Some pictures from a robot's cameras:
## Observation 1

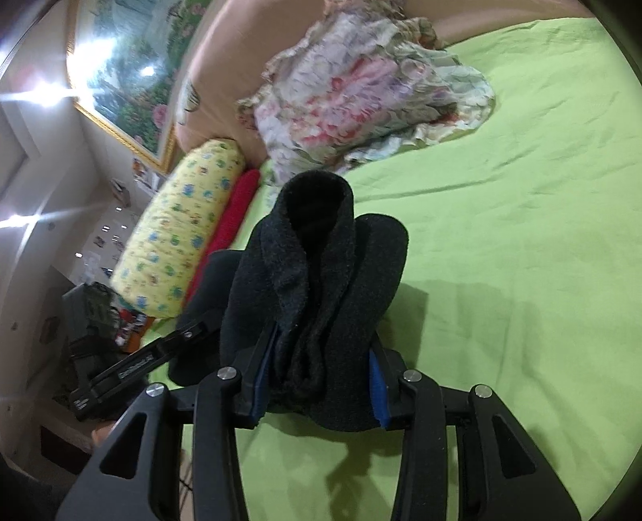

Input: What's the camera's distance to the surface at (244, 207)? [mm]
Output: 611 millimeters
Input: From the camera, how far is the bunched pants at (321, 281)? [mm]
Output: 116 millimeters
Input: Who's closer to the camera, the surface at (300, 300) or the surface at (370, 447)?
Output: the surface at (300, 300)
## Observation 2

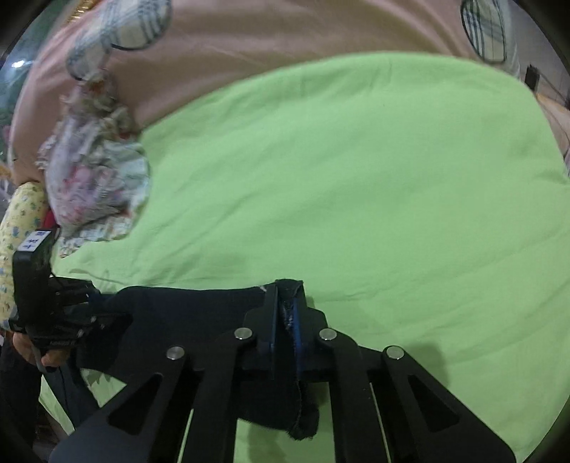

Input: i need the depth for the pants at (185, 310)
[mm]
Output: 165 millimeters
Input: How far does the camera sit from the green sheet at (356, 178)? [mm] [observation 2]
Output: 155 millimeters
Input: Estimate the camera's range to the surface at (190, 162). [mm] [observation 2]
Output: 246 millimeters
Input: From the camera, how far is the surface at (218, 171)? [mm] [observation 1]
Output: 572 millimeters
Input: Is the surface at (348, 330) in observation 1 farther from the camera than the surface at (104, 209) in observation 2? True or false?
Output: false
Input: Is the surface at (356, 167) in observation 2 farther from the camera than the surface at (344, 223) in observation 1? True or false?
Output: true
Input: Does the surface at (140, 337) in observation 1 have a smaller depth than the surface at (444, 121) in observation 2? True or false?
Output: false
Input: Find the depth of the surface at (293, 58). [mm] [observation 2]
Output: 210 millimeters
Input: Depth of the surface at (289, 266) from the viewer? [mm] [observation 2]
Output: 148 millimeters
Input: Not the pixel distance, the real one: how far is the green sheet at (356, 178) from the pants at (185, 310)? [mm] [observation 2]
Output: 175 millimeters
